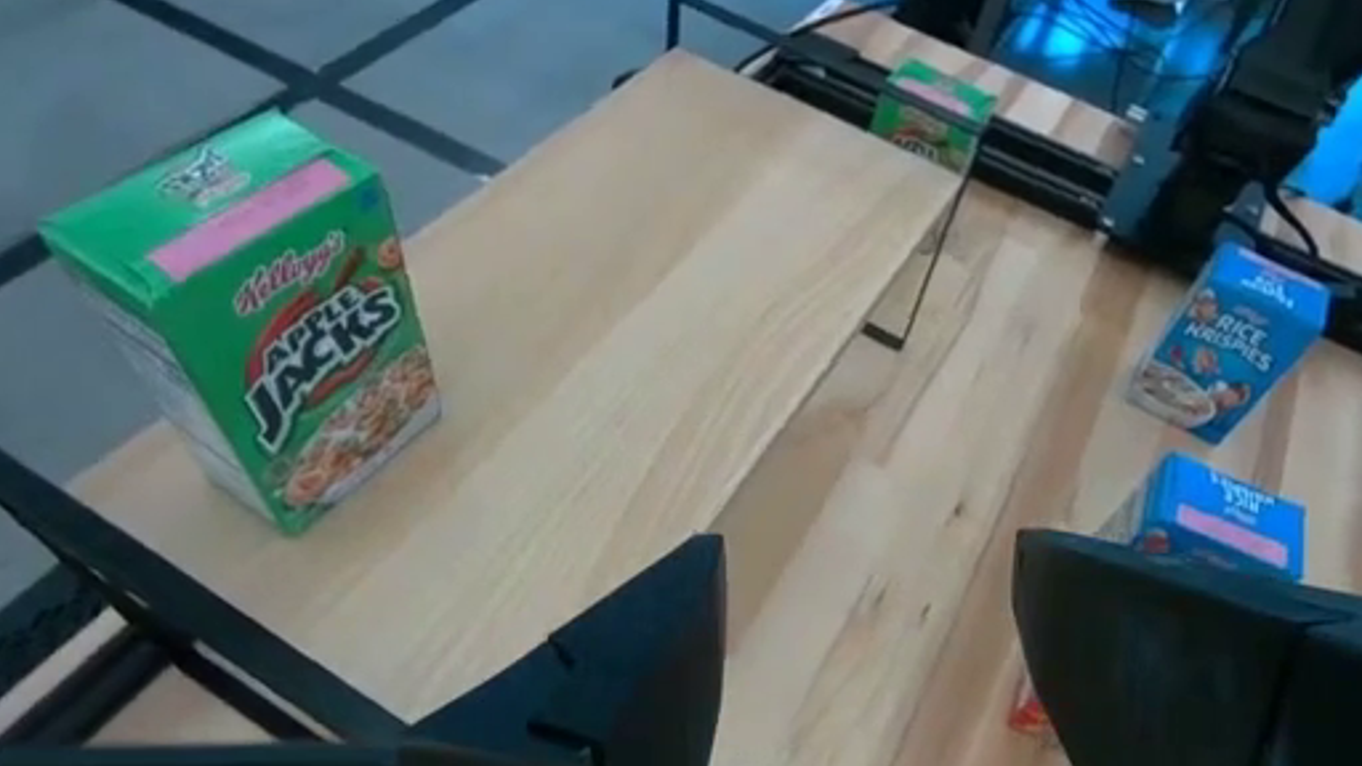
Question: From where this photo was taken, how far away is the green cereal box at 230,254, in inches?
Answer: 8.6

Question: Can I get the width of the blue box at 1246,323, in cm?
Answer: 7.9

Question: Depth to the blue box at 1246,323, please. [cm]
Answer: 54.4

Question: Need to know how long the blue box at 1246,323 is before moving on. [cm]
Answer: 12.9

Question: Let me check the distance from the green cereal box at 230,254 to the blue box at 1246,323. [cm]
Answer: 54.2

